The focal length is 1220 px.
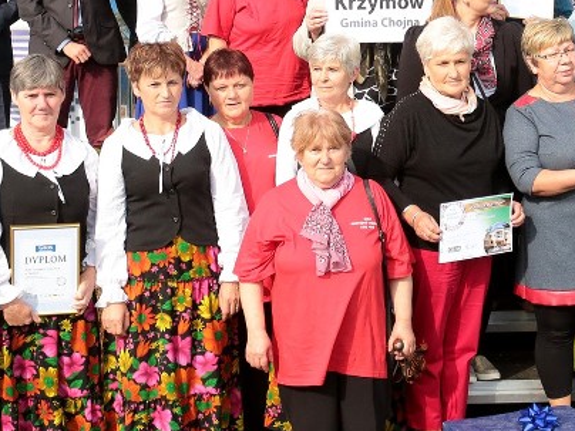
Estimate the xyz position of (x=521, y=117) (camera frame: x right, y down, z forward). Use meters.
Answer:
(0.92, -0.38, 4.73)

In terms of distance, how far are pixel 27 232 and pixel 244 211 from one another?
0.81 meters

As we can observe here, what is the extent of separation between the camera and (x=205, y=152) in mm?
4637

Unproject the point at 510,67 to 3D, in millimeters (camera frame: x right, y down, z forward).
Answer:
(944, -627, 5117)

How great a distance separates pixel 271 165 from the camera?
4951 millimetres

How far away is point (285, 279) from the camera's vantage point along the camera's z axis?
4.40 m

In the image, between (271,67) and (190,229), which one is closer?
(190,229)

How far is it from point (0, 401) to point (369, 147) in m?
1.71

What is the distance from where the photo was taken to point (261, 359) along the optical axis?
14.5 ft

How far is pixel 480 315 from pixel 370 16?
1.51 m

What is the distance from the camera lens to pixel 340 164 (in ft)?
14.3

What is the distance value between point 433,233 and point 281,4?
5.99 feet

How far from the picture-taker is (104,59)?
721 centimetres

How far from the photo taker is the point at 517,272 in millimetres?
4912

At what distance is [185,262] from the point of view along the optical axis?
464 centimetres

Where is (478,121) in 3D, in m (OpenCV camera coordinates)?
(0.75, -0.37, 4.71)

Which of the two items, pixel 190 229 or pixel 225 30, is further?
pixel 225 30

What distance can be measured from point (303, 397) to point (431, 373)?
2.15ft

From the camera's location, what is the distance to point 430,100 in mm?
4668

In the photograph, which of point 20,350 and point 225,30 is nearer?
point 20,350

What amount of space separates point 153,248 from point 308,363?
0.75 metres
